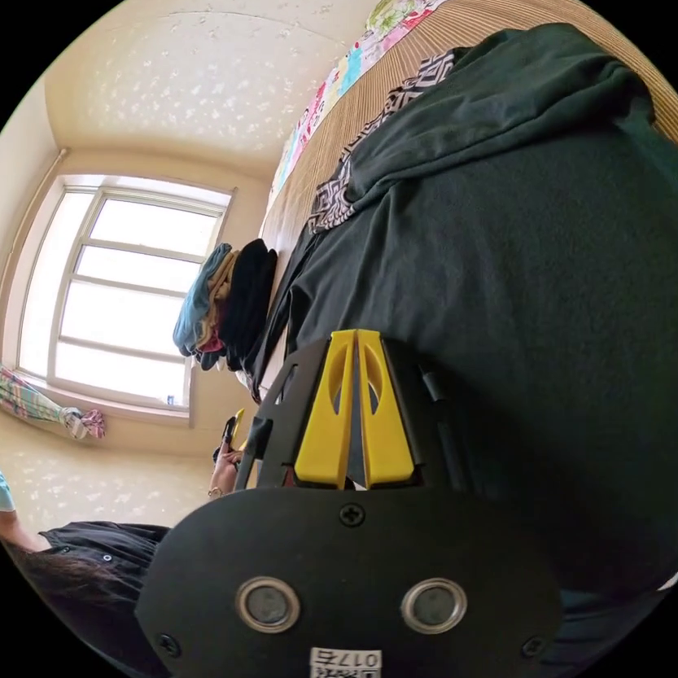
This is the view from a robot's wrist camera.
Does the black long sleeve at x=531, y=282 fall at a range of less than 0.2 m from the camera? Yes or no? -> yes
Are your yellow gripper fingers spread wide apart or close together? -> Your yellow gripper fingers are close together.
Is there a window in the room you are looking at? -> Yes, there is a bright window on the left side of the view.
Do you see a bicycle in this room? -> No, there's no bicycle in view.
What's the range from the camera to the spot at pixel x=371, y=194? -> 0.223 m
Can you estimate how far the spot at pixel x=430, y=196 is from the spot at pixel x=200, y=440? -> 2.074 m
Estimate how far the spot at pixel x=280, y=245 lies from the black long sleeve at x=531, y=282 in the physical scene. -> 0.768 m
